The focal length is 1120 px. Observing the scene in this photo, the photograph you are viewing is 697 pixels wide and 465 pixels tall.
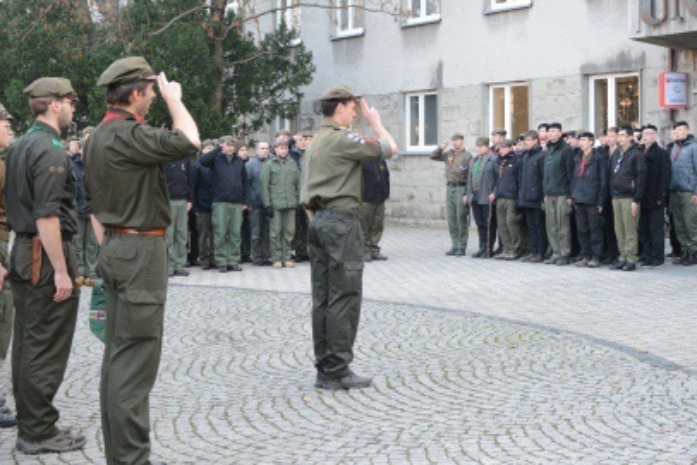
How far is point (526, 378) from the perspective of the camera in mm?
7918

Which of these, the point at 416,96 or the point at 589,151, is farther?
the point at 416,96

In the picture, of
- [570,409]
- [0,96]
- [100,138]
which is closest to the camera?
[100,138]

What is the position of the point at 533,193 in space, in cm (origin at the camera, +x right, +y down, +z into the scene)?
(279, -60, 1677)

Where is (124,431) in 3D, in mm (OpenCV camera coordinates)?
(-1064, 948, 5439)

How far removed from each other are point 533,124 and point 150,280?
57.3 ft

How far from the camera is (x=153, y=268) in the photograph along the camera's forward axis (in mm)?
5522

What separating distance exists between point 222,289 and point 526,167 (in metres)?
5.33

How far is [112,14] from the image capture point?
23215mm

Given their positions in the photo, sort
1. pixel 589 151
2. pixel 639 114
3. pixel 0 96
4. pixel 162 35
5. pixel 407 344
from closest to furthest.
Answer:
1. pixel 407 344
2. pixel 589 151
3. pixel 639 114
4. pixel 162 35
5. pixel 0 96

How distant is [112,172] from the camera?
5488 mm

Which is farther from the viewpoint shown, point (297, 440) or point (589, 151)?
point (589, 151)

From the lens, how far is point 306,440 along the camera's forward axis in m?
6.35

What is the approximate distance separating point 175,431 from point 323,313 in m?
1.63

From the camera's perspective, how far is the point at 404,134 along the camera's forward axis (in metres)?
26.1

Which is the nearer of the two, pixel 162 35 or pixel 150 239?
pixel 150 239

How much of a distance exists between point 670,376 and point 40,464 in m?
4.27

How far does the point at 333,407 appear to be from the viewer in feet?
23.6

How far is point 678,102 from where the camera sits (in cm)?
1865

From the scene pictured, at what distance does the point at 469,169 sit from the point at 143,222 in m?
13.3

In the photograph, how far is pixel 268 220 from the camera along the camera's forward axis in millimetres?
17785

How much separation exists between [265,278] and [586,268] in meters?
4.52

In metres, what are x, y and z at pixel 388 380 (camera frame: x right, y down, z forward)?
(0.29, 1.06, 8.05)
